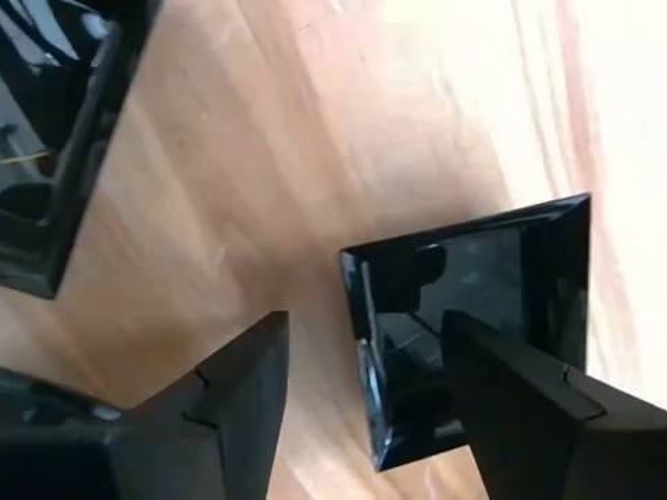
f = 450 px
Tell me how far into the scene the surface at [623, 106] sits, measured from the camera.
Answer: 12.3 centimeters
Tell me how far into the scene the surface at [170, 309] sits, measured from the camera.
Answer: 10.7 centimeters
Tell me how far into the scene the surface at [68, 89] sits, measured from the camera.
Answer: 8.7 centimeters
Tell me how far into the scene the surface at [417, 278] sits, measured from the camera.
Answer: 12.0 centimeters
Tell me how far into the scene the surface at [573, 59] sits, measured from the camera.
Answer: 11.6 centimeters
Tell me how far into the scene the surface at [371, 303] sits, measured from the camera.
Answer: 11.8 centimeters
